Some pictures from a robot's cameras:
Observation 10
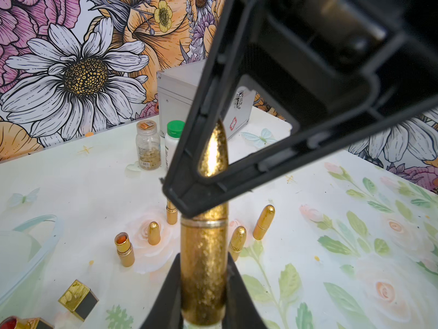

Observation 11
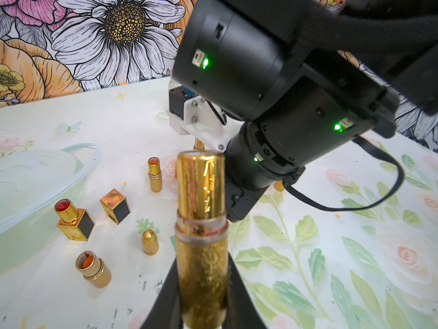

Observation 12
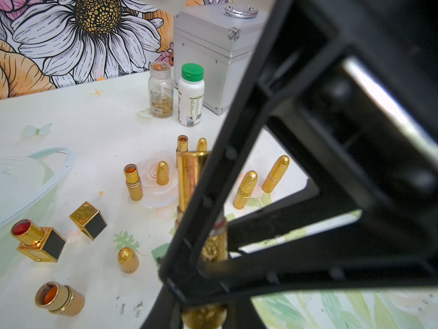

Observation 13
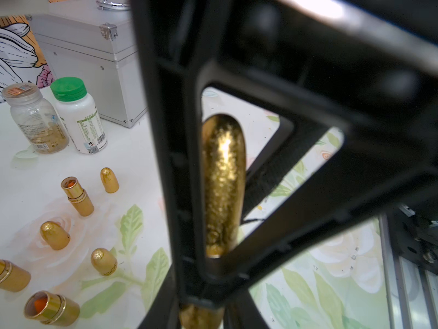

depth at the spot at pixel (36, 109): 9.7 inches
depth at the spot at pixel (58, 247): 8.2 inches
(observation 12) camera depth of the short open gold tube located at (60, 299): 5.8 inches
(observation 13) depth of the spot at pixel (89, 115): 10.3 inches
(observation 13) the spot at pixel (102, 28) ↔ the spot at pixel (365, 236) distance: 18.6 inches
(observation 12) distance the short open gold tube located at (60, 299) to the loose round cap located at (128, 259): 2.3 inches
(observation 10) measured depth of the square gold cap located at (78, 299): 7.8 inches
